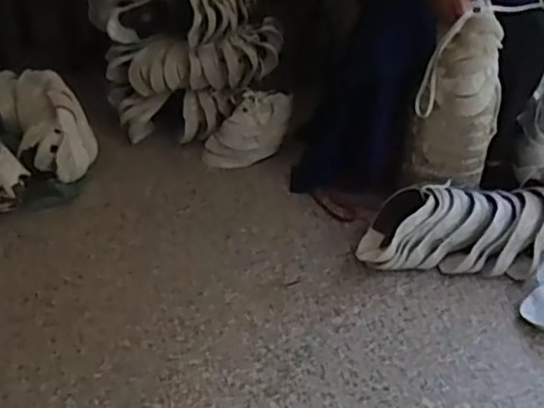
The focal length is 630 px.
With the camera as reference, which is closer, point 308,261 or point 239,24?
point 308,261

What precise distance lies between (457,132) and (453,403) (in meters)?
0.587

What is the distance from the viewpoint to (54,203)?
1.484 m

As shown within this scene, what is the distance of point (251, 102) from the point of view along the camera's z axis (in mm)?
1685

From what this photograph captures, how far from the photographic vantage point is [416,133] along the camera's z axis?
1409 mm

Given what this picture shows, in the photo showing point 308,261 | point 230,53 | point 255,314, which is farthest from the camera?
point 230,53

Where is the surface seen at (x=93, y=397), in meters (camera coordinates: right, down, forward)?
(-0.283, 0.307, 1.000)

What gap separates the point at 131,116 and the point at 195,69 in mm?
230

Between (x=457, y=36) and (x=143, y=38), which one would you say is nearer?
(x=457, y=36)

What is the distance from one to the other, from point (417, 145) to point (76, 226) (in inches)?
30.85

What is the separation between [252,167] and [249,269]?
42.0 cm

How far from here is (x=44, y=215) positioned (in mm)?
1455

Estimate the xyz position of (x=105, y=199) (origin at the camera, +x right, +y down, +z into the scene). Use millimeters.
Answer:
(-399, -11, 1512)

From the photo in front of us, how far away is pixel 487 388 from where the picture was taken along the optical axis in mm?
1050

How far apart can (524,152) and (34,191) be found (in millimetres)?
1170

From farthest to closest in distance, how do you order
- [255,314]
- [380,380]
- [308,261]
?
[308,261], [255,314], [380,380]

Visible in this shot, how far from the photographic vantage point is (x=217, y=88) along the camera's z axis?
176.0 centimetres

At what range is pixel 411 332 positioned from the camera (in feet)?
3.780

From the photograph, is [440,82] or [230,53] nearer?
[440,82]

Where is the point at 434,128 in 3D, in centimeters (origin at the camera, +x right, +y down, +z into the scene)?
(35.1, -16.2, 137.7)

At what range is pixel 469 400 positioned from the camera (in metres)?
1.026

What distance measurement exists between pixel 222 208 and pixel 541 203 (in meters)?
0.689

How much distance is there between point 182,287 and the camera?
1227 millimetres
